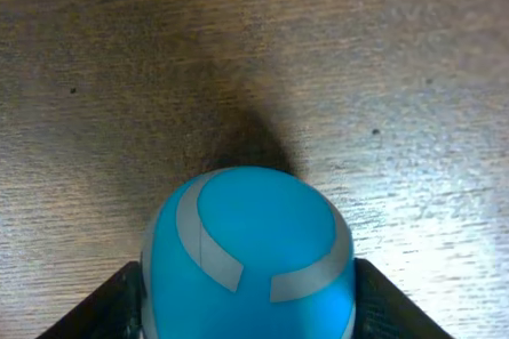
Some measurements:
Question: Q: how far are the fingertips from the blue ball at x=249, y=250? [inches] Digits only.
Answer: 0.8

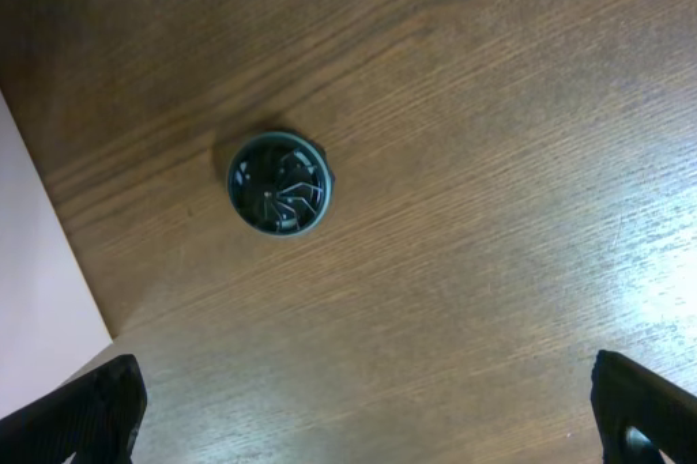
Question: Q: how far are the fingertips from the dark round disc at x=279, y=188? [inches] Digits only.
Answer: 5.3

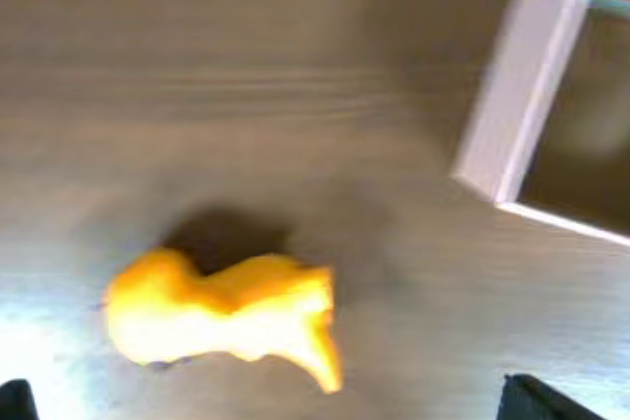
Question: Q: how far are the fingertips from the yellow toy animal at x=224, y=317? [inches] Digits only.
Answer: 9.2

